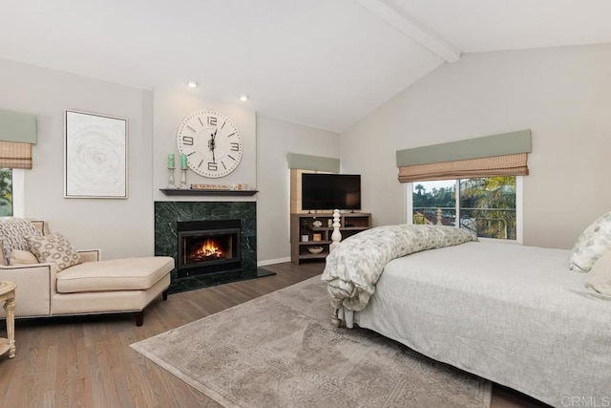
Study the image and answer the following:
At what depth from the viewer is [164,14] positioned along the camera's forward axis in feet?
8.48

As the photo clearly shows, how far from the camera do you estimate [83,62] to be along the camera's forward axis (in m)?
3.00

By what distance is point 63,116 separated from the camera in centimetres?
308

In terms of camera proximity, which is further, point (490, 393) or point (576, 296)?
point (490, 393)

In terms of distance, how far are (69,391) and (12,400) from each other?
23cm

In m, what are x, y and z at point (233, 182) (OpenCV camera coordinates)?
(-1.07, -0.32, 4.20)

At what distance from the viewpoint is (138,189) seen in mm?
3553

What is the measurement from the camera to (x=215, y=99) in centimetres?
402

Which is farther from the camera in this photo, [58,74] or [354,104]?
[354,104]

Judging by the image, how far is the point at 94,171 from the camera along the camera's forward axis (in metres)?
3.25

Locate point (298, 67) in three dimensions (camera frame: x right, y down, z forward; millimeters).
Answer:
(-91, -1729, 3600)

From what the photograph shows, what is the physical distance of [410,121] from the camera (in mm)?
4465

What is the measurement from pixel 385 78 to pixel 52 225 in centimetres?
451

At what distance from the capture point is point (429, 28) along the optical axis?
3180mm

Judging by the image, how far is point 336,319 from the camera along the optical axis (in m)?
2.25

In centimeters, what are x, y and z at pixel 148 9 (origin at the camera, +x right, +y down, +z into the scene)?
(-138, -172, 251)

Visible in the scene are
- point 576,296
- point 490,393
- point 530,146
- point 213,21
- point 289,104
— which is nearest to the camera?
point 576,296

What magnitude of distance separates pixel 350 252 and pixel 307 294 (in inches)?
51.6

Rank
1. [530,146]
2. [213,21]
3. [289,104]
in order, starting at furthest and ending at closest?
[289,104] > [530,146] > [213,21]

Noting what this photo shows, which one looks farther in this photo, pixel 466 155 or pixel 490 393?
pixel 466 155

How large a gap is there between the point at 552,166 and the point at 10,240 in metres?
5.32

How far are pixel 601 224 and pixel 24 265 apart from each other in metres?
3.94

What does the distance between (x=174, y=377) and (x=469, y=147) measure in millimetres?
4028
